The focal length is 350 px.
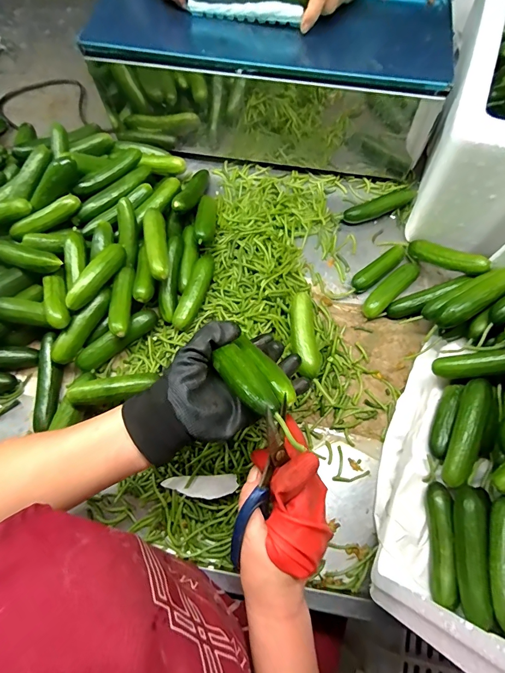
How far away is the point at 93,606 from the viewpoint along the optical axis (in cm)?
19.5

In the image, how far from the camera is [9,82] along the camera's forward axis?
2.249 ft

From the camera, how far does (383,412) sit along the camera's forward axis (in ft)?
1.52

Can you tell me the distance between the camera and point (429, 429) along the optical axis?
0.42 meters

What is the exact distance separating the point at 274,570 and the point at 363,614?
16.3 cm

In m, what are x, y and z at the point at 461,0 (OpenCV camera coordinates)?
(0.364, -0.587, 0.618)

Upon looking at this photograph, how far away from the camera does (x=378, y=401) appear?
46.5 cm

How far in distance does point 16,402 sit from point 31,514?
11.85 inches

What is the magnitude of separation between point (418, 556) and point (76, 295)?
487 millimetres

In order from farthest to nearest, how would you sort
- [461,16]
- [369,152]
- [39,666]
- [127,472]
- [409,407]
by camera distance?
[461,16]
[369,152]
[409,407]
[127,472]
[39,666]

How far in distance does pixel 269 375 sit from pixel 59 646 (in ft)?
0.74

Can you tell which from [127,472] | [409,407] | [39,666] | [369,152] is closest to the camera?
[39,666]

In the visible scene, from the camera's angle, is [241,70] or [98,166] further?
[98,166]

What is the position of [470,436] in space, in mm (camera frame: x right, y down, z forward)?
(230, 105, 373)

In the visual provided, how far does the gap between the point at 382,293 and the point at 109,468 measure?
1.303 feet

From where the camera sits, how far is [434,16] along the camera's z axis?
486 mm

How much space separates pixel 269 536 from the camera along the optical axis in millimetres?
292

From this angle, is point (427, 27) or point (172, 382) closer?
point (172, 382)

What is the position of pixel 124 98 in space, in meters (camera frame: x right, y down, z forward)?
(-0.220, -0.408, 0.607)

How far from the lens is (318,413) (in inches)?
18.17

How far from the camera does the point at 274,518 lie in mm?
293

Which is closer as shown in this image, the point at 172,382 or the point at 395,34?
the point at 172,382

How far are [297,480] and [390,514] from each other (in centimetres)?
17.7
